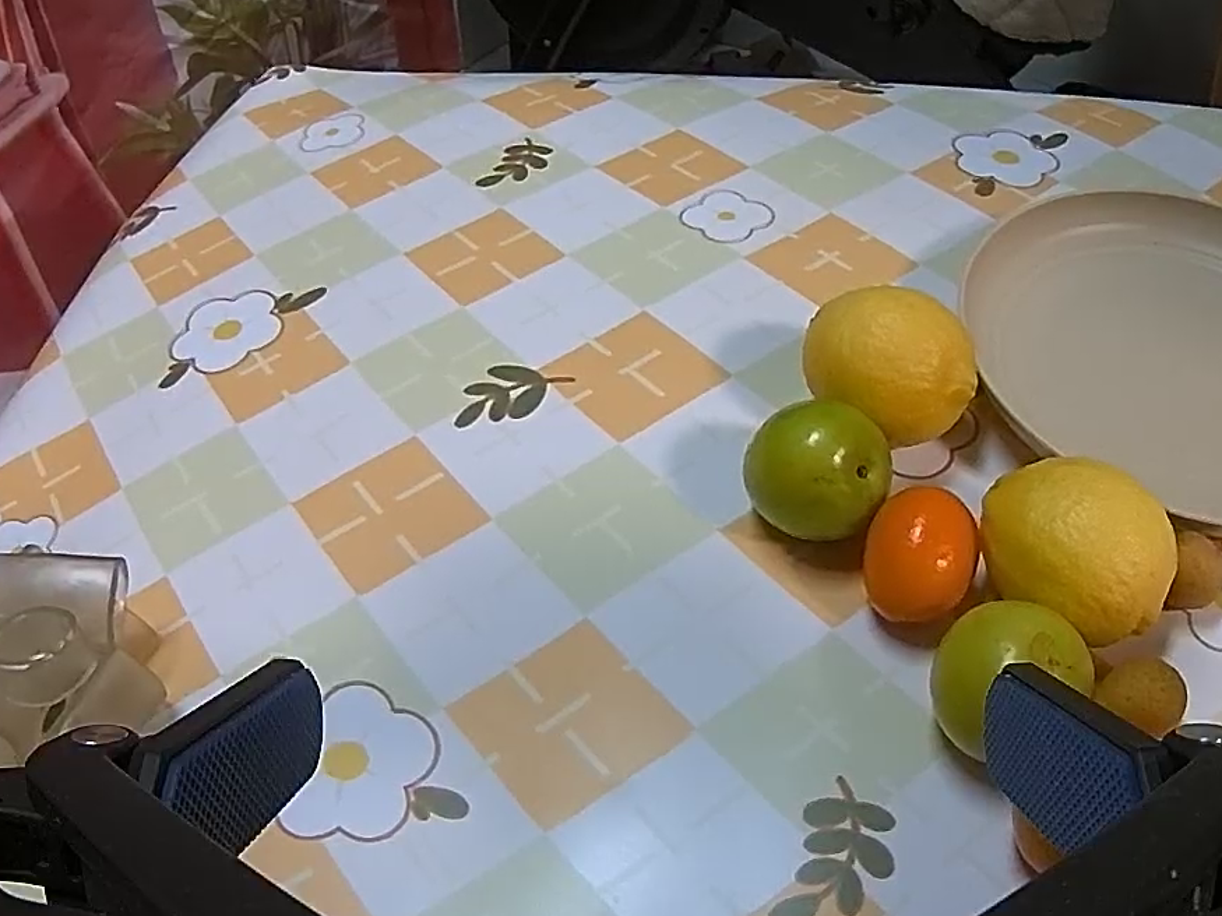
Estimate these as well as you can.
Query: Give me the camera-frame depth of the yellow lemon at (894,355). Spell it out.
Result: thirty-four centimetres
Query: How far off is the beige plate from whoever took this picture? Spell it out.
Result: forty centimetres
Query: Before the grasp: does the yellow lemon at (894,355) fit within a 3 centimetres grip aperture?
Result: nope
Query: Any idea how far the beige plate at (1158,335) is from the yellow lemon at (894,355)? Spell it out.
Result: fourteen centimetres
